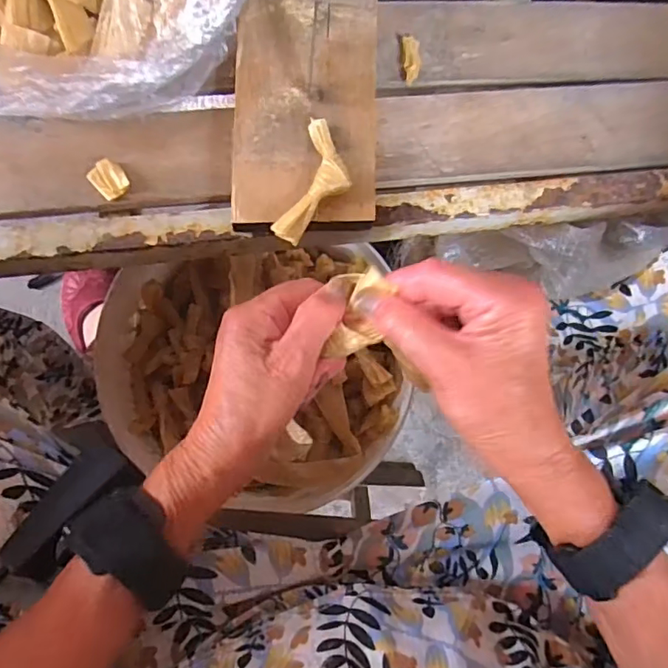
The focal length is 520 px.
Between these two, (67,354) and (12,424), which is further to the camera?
(67,354)

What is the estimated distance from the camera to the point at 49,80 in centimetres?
29.1

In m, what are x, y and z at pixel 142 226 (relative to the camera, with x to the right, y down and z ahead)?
(-0.116, -0.065, 0.317)

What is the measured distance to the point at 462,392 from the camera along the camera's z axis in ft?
0.769

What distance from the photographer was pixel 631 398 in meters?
0.320

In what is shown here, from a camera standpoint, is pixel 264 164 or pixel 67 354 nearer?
pixel 264 164

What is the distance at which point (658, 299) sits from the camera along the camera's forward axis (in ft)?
1.197

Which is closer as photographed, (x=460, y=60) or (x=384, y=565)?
(x=384, y=565)

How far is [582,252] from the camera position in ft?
1.218

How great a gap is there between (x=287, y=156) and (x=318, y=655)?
10.37 inches

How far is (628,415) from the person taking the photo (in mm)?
312

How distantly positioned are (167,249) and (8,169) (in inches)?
4.25

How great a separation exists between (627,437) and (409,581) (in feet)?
0.514

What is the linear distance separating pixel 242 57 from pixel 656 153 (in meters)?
0.285

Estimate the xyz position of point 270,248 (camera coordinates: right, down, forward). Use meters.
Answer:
(-0.057, -0.076, 0.467)

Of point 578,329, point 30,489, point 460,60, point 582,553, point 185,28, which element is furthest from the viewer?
point 578,329

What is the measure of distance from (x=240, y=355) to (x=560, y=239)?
0.253 m

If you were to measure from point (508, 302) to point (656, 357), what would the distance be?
157mm

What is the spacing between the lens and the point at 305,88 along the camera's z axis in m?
0.317

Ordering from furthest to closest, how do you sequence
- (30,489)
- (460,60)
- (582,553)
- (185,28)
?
1. (460,60)
2. (185,28)
3. (30,489)
4. (582,553)

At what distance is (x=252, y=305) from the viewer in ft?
0.870

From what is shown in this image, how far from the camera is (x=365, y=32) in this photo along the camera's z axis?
327 millimetres

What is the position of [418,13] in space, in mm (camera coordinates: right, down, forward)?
(57, -216, 353)
